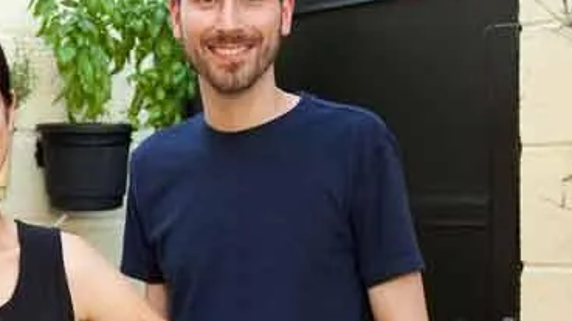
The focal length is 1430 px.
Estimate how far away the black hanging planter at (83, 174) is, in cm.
327.1
